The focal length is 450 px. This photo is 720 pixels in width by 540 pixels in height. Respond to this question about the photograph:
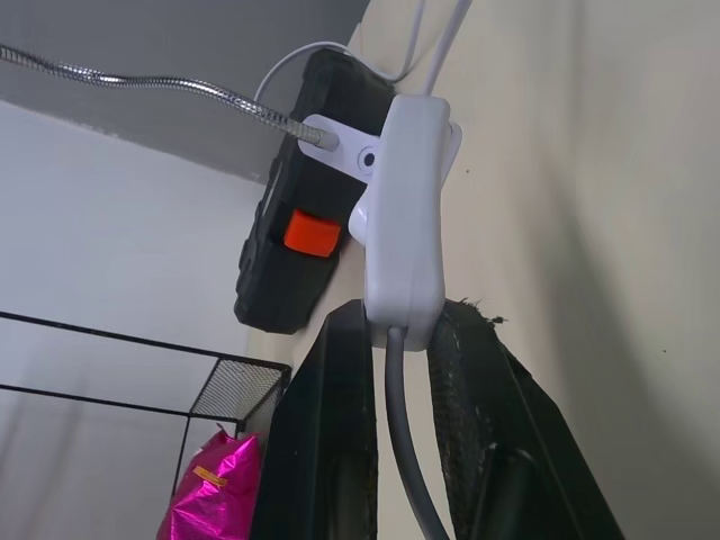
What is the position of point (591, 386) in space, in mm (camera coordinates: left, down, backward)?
(-68, 33, -132)

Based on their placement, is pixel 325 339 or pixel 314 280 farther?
pixel 314 280

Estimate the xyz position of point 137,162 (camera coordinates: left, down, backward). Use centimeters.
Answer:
(41.2, -20.6, -80.6)

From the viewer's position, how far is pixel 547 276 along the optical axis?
159 mm

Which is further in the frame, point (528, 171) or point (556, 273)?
point (528, 171)

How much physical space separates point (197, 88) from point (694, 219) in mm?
250

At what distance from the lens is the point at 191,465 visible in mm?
436

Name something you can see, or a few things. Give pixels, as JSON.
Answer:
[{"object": "cord", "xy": [406, 450]}]

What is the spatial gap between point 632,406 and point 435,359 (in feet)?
0.22

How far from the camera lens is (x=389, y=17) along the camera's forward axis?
0.44 meters

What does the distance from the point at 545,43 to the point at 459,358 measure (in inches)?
7.07

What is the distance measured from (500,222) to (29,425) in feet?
1.98

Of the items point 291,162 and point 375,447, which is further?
point 291,162

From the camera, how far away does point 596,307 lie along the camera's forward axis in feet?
0.45

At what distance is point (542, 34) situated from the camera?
0.20 metres

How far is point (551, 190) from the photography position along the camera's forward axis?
0.17m

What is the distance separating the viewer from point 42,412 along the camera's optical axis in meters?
0.54

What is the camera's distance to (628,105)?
14.6 centimetres
